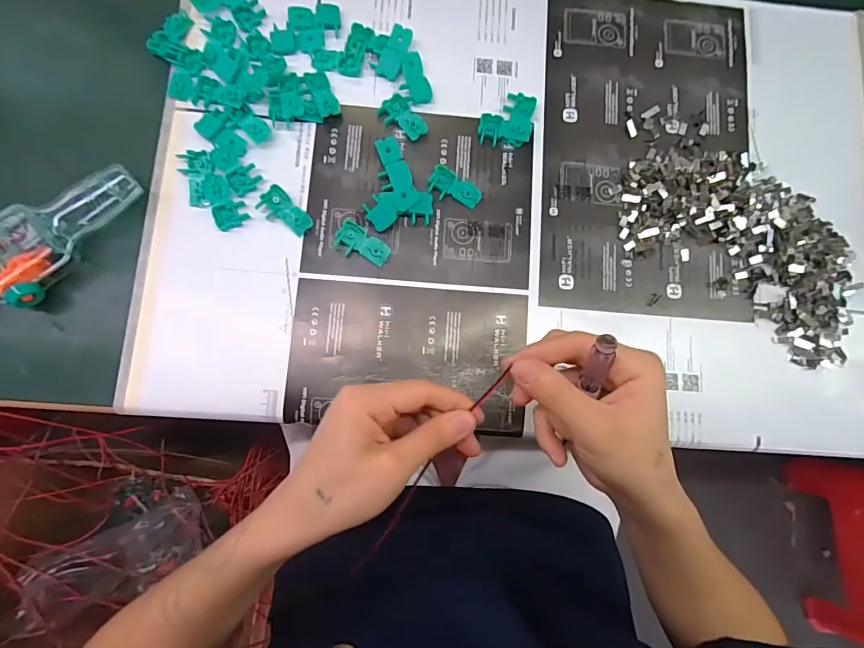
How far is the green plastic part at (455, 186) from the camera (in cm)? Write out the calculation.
Endpoints: (430, 175), (477, 204)
Actual size ≈ 4.5 cm
Apparent size = √((477 - 430)² + (204 - 175)²) = 55 px
Focal length ≈ 430 px
Distance from the camera = focal length · actual size / apparent size = 430 · 4.5 / 55 = 35.2 cm
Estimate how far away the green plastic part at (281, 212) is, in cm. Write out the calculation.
Endpoints: (263, 193), (305, 233)
Actual size ≈ 4.6 cm
Apparent size = √((305 - 263)² + (233 - 193)²) = 58 px
Distance from the camera = focal length · actual size / apparent size = 430 · 4.6 / 58 = 34.1 cm
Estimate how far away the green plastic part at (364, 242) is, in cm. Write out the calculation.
Endpoints: (338, 229), (385, 262)
Actual size ≈ 4.6 cm
Apparent size = √((385 - 338)² + (262 - 229)²) = 57 px
Distance from the camera = focal length · actual size / apparent size = 430 · 4.6 / 57 = 34.7 cm
